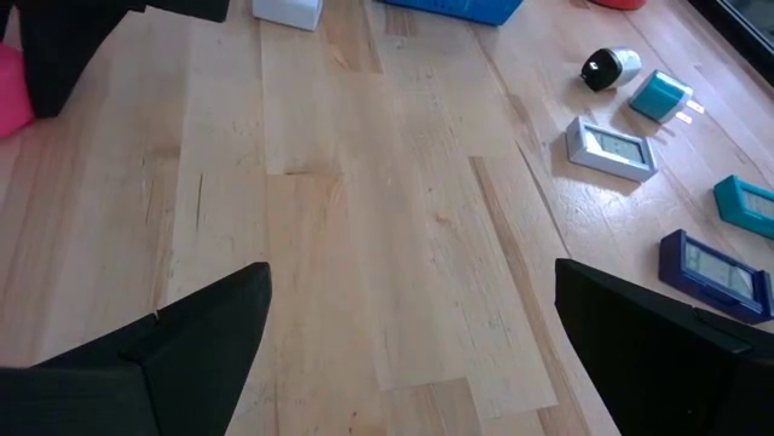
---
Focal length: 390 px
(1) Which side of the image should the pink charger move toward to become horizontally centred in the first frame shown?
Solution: right
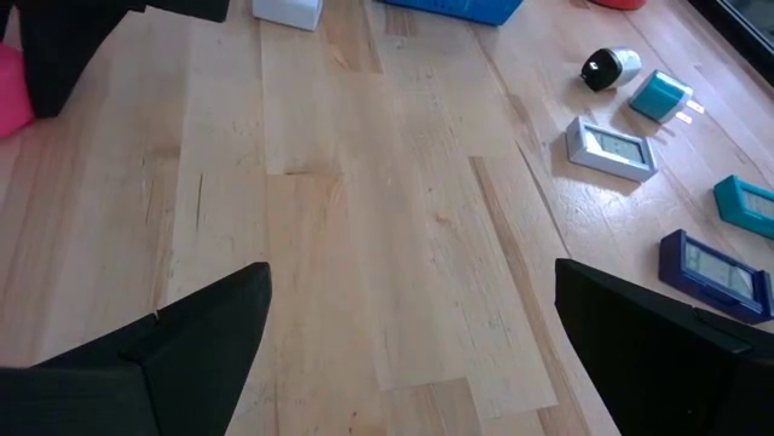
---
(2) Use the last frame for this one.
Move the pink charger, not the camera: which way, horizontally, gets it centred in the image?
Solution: right
